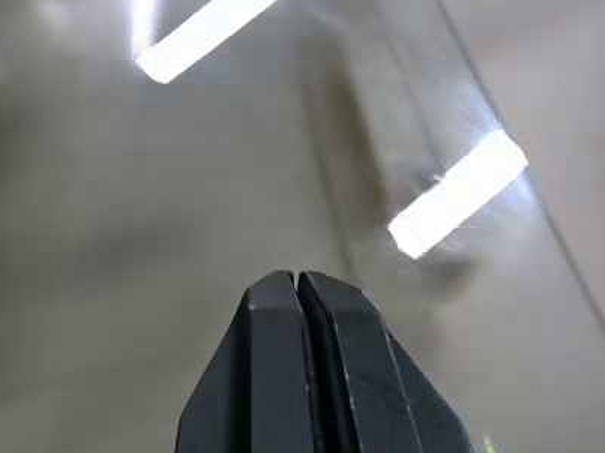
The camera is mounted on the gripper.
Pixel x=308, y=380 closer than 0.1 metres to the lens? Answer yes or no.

yes

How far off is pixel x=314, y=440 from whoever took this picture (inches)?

around 2.5 inches

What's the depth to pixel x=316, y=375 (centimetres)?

around 7.1 centimetres

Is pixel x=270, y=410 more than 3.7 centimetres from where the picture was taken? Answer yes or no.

yes

